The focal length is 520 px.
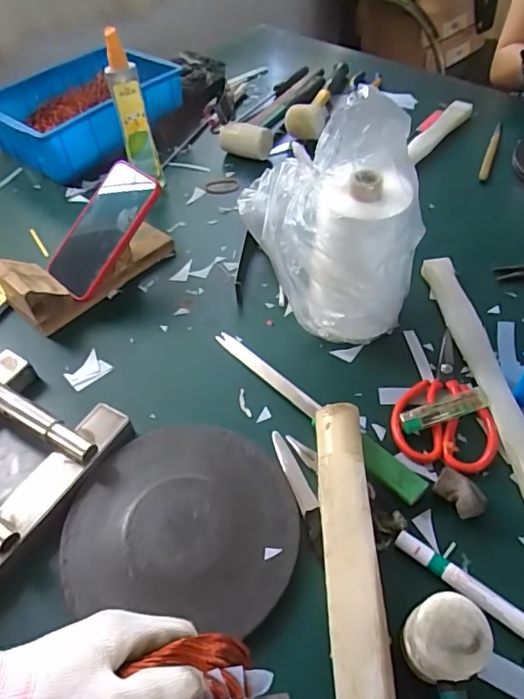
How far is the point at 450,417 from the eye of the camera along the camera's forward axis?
49.2 centimetres

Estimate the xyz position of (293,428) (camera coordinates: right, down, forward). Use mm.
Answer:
(31, 77, 512)

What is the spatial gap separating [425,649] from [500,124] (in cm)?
82.4

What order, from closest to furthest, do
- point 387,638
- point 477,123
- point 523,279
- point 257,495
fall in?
point 387,638, point 257,495, point 523,279, point 477,123

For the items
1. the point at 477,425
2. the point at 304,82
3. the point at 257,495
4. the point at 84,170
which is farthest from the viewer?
the point at 304,82

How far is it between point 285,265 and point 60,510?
32.5 cm

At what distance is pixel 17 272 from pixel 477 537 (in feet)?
1.771

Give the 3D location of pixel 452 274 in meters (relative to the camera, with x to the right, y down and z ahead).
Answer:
(0.228, -0.089, 0.626)

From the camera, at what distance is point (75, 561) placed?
430mm

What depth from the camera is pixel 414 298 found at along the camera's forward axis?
2.047ft

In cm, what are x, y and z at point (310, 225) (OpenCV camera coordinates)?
(4.7, -12.0, 50.6)

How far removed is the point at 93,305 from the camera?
0.630m

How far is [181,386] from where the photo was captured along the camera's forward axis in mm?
554

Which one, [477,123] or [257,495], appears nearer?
[257,495]

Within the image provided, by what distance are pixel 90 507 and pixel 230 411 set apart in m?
0.157

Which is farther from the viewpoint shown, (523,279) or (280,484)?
(523,279)

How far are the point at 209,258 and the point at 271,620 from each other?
0.440 meters

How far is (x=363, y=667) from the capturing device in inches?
13.40

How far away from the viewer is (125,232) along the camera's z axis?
601 millimetres

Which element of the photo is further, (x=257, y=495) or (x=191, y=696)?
(x=257, y=495)

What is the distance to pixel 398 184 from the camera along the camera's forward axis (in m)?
0.494

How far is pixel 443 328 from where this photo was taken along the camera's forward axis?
58.4cm

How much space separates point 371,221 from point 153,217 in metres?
0.384
